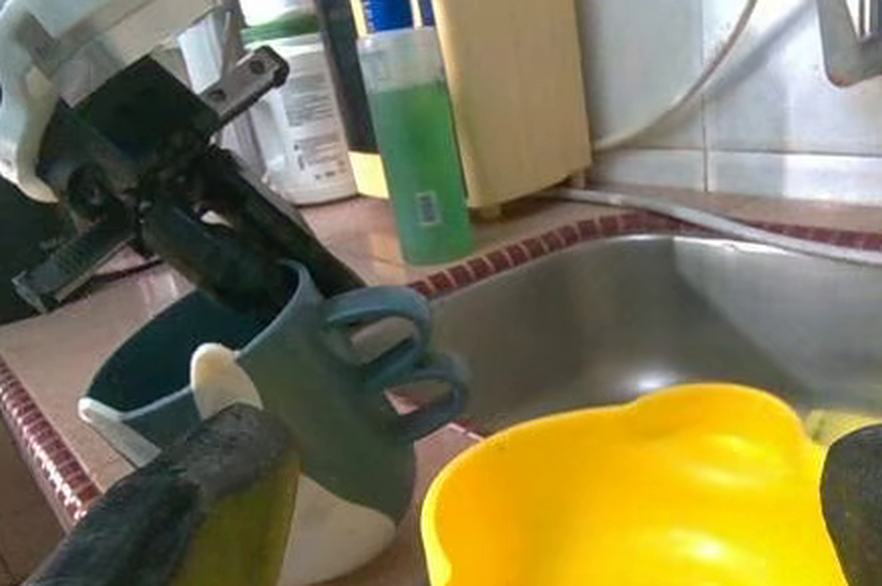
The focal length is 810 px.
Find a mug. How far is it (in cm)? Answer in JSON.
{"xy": [201, 358], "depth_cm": 21.8}
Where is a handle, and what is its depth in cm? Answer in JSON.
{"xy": [354, 308], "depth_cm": 25.1}
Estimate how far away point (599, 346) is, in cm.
71.0
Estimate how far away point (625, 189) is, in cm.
77.1
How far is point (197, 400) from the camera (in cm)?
22.4
